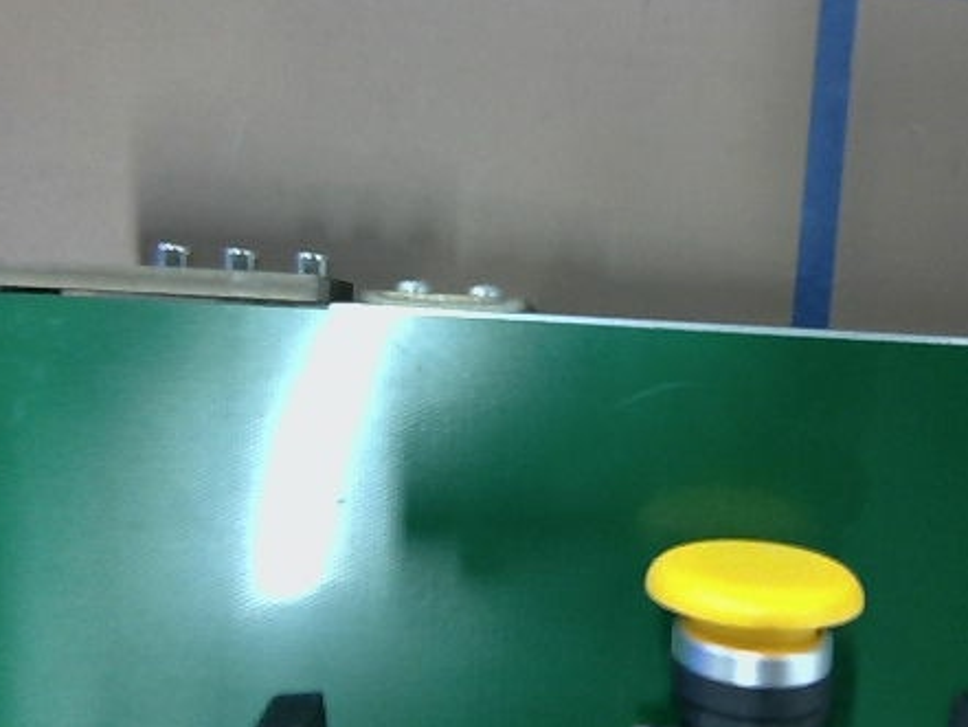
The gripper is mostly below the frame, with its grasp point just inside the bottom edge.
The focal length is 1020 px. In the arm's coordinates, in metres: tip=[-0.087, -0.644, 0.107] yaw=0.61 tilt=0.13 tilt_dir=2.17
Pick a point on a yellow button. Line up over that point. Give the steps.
Yellow button: pixel (753, 596)
Going straight down, the gripper lands at: (630, 631)
Error right in the picture ≈ 0.024 m
Error up in the picture ≈ 0.009 m
Picture right, in the arm's axes = (cos(yaw), sin(yaw)) = (cos(0.61), sin(0.61)) = (0.820, 0.573)
Picture up, in the arm's axes = (-sin(yaw), cos(yaw)) = (-0.573, 0.820)
Move = error right × picture right + error up × picture up = 0.024 × (0.820, 0.573) + 0.009 × (-0.573, 0.820) = (0.015, 0.021) m
New position = tip + move = (-0.087, -0.644) + (0.015, 0.021) = (-0.072, -0.623) m
Length of the move = √(0.015² + 0.021²) = 0.026 m
Lined up to begin with (within 0.02 m)? 0.026 ≥ 0.02, so no
